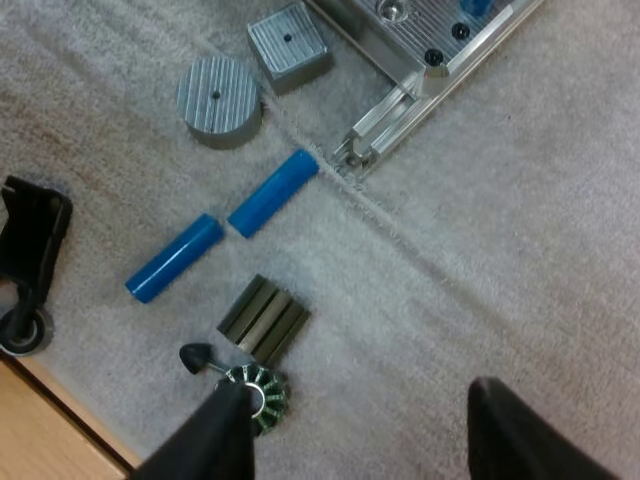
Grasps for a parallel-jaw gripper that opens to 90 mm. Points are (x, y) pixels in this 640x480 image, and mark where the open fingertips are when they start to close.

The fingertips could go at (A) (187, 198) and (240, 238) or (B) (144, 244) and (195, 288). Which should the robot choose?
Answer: B

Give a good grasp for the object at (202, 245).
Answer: [[155, 236], [199, 282]]

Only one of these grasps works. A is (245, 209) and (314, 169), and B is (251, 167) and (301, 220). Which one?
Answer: B

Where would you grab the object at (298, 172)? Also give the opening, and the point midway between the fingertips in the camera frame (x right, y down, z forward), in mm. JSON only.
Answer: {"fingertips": [[254, 171], [299, 215]], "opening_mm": 41, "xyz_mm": [-32, -36, 382]}

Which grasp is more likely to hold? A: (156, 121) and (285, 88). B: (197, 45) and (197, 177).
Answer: B

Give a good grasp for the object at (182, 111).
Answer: [[173, 111], [270, 104]]

